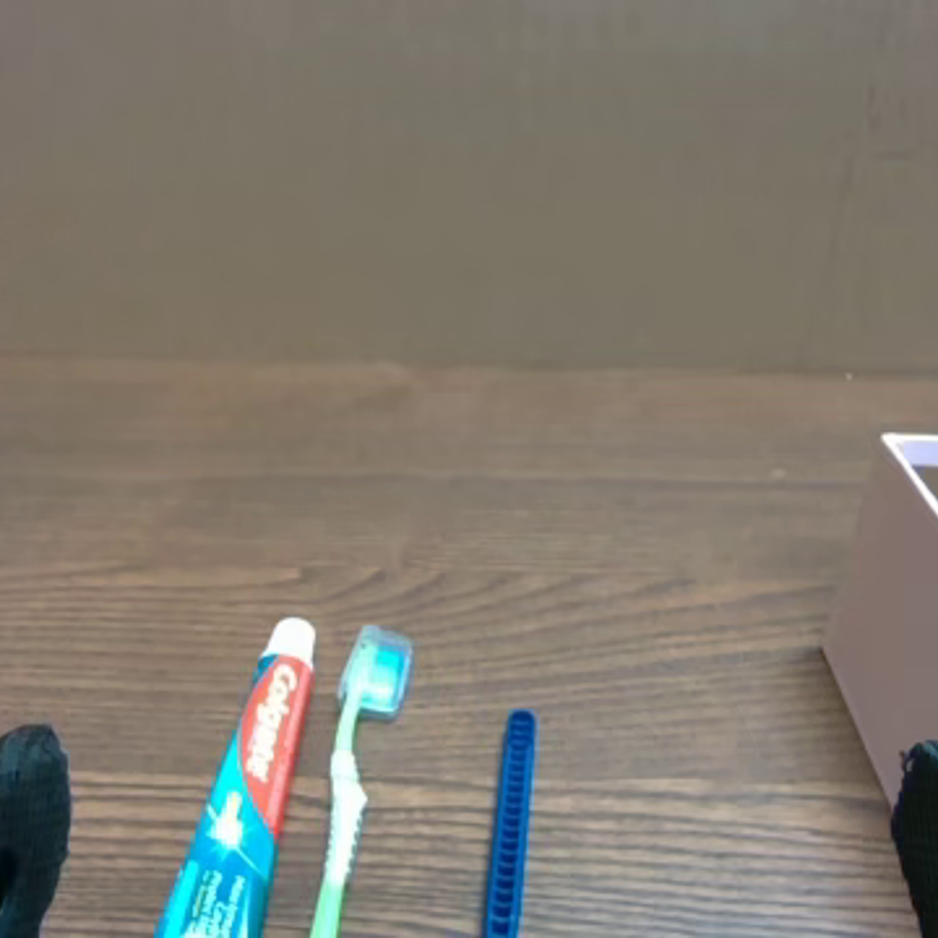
> Which is closer to the hand's fingertips, the toothbrush seen at <379, 660> or the toothpaste tube?
The toothpaste tube
